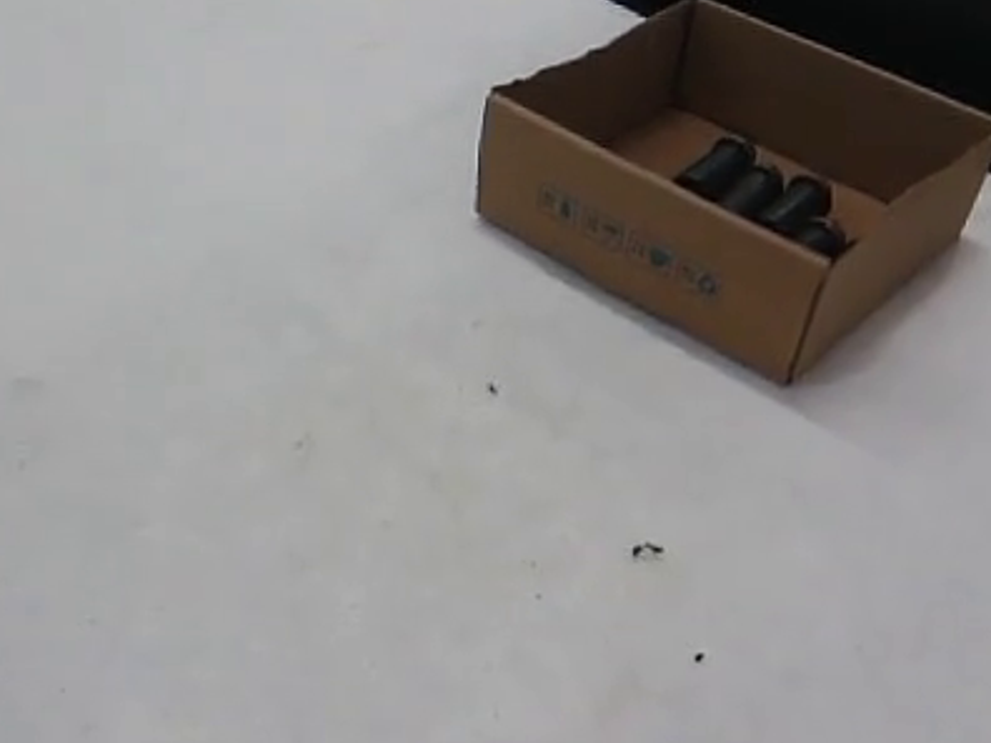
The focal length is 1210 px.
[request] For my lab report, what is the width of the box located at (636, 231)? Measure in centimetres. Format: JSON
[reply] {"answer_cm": 18.7}
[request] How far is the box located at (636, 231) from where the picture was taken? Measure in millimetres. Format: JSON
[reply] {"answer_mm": 454}
